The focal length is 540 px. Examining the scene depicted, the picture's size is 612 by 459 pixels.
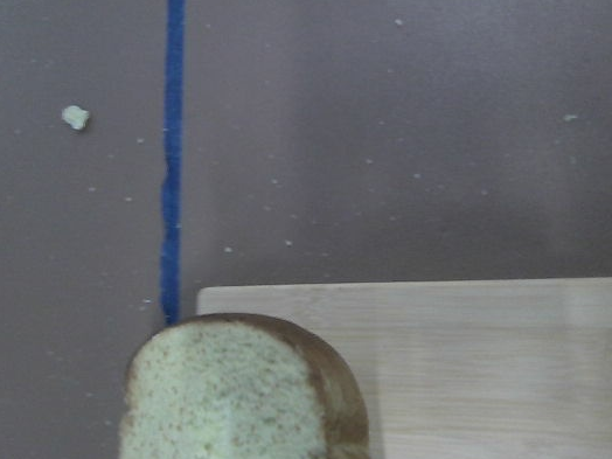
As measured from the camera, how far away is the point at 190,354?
16.6cm

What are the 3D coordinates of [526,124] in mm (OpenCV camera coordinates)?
(88, -42, 218)

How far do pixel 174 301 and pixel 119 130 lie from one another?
9.2 cm

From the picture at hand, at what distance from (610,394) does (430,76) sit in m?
0.139

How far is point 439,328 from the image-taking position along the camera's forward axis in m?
0.200

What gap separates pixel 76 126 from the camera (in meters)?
0.275

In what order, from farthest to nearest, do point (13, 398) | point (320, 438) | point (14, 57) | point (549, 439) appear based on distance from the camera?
point (14, 57)
point (13, 398)
point (549, 439)
point (320, 438)

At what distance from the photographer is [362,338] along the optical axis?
0.678ft

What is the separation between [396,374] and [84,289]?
15.7 cm

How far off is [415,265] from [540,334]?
5.3cm

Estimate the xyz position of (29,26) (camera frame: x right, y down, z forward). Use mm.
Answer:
(-153, -113, 296)

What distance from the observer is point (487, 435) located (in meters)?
0.191

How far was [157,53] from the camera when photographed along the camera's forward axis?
0.270m

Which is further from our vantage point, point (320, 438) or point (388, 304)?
point (388, 304)

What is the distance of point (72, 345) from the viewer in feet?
0.855

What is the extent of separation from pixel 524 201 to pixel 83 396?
21.6 cm

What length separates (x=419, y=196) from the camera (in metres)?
0.225

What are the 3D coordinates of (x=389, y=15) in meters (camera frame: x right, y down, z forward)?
(0.037, -0.095, 0.239)

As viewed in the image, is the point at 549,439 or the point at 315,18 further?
the point at 315,18

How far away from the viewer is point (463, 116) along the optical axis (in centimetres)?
22.5

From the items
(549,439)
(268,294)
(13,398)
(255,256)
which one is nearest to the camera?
(549,439)

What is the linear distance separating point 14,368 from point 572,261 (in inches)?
10.29

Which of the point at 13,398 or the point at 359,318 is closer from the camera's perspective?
the point at 359,318
